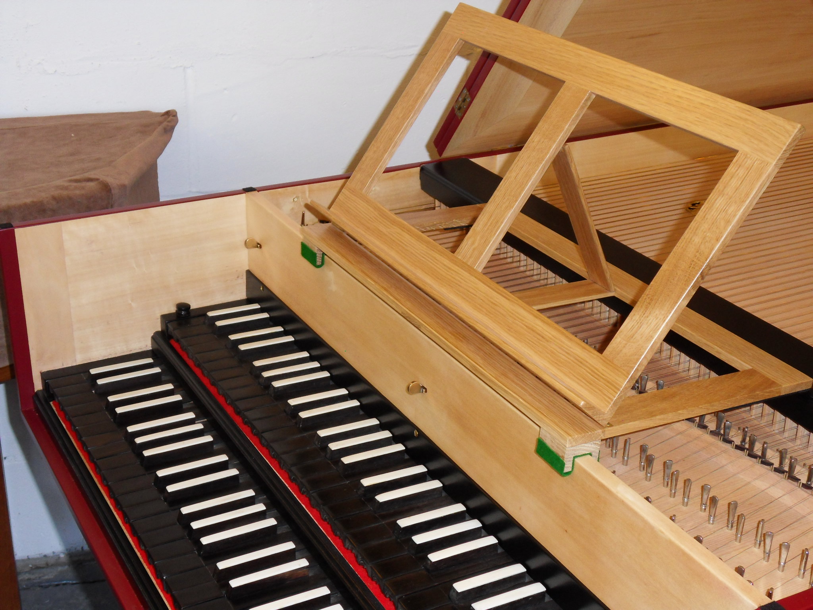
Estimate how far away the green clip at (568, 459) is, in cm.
91.3
